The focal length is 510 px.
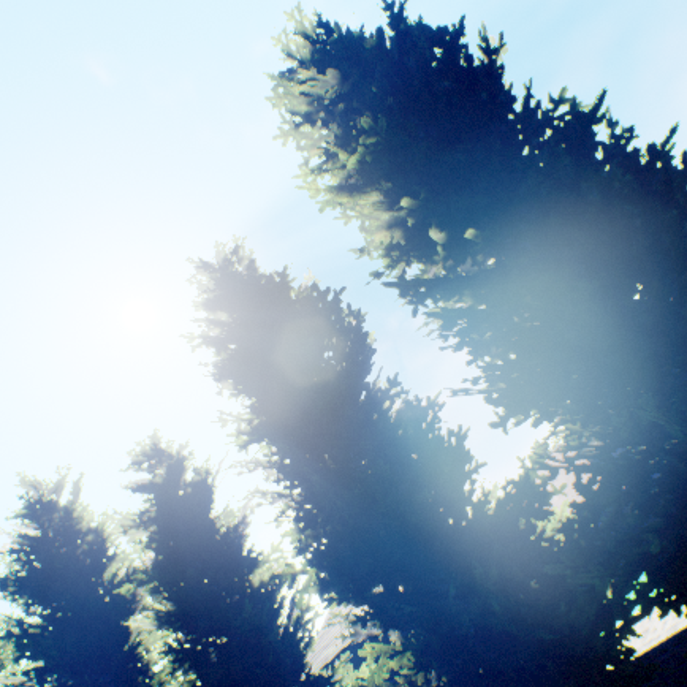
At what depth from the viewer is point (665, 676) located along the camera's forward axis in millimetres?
8182

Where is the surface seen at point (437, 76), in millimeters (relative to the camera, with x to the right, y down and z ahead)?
(1260, -3529, 6795)

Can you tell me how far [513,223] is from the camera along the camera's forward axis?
5.46 metres

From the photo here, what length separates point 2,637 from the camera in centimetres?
1302

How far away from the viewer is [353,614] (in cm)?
834

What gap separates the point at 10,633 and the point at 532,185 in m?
16.1

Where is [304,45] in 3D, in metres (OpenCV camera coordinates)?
(-0.69, -5.50, 9.54)

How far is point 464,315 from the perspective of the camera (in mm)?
6586

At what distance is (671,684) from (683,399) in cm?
714

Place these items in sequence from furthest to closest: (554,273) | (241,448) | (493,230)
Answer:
1. (241,448)
2. (554,273)
3. (493,230)

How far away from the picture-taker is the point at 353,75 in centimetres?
789

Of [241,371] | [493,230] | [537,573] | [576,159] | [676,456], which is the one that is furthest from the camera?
[241,371]

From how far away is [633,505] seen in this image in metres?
4.46

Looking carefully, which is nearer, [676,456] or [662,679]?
[676,456]

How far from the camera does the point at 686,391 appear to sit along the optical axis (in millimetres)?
4045

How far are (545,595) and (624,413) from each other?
3814 mm

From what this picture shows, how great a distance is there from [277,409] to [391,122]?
5.03m

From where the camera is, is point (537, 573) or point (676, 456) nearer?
point (676, 456)

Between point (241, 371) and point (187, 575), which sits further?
point (187, 575)

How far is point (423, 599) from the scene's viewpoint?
26.7 ft

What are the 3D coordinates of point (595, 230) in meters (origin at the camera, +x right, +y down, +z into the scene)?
(2.68, -1.20, 5.34)

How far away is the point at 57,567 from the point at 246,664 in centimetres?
827

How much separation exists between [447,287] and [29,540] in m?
15.7
